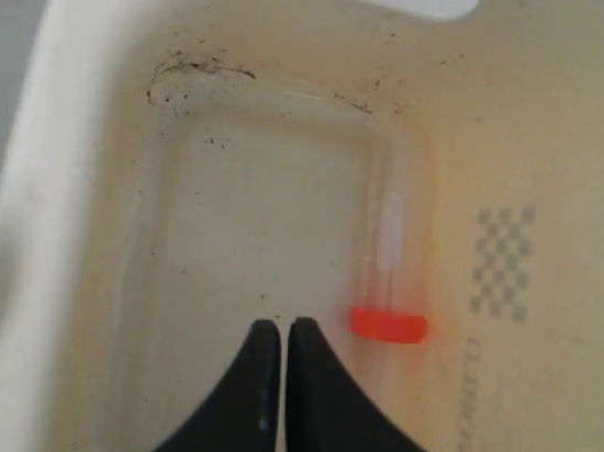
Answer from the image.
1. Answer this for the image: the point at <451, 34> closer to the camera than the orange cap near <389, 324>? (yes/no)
Yes.
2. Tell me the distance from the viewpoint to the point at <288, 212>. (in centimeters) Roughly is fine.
Approximately 27cm.
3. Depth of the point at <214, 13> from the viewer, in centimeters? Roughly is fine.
21cm.
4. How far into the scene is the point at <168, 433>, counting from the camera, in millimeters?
Estimated at 253mm.
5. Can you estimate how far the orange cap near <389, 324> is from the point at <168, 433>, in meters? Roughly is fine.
0.11m
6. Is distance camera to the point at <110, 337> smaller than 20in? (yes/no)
Yes.
